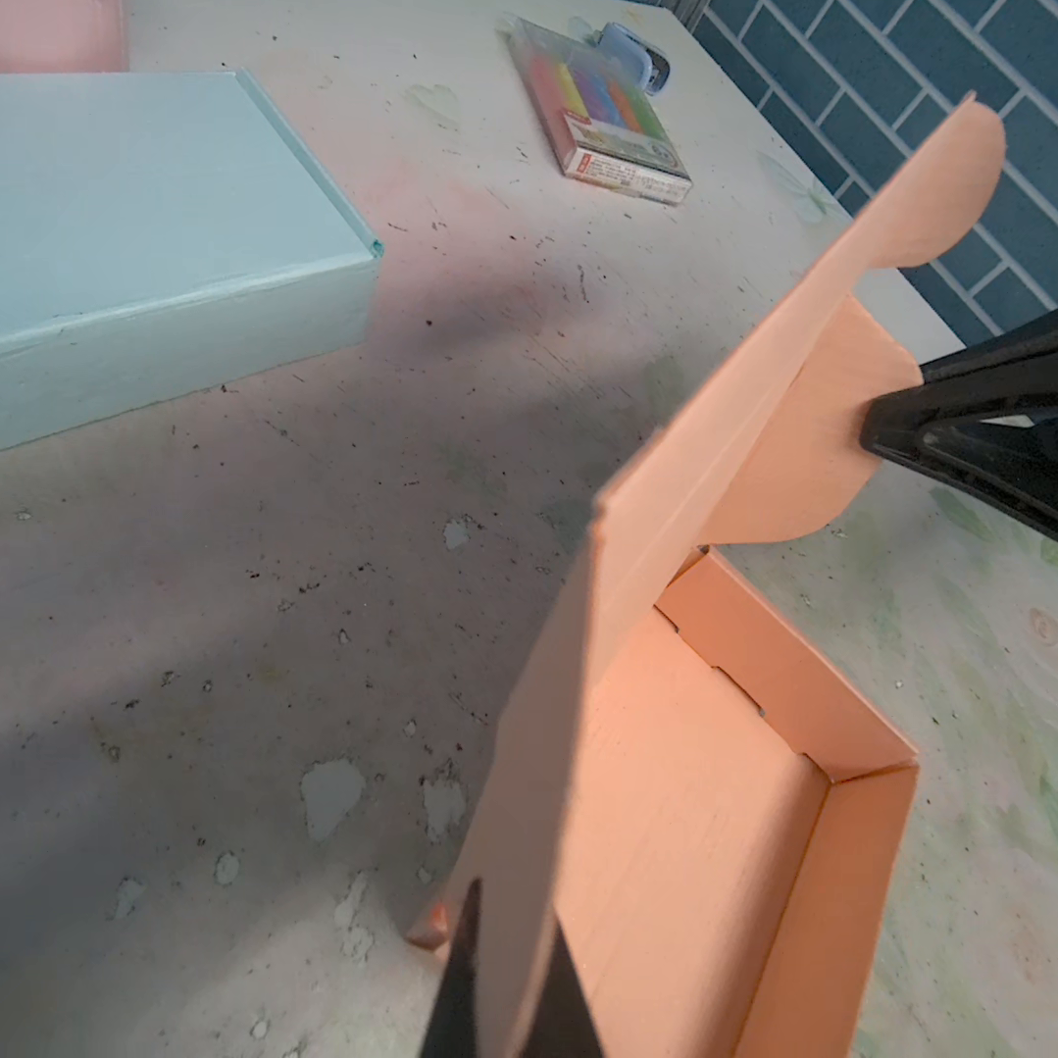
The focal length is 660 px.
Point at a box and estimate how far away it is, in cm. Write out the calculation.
Location: (99, 242)
Edge pixels: (35, 74), (134, 407)
Size in the image = sqrt((134 - 35)^2 + (407 - 74)^2) = 347 px
Real size: about 11.3 cm
Distance from the camera = focal length * real size / size in the image = 660 * 11.3 / 347 = 21.5 cm
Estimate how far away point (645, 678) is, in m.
0.261
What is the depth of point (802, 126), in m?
0.688
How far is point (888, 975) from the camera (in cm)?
24.9
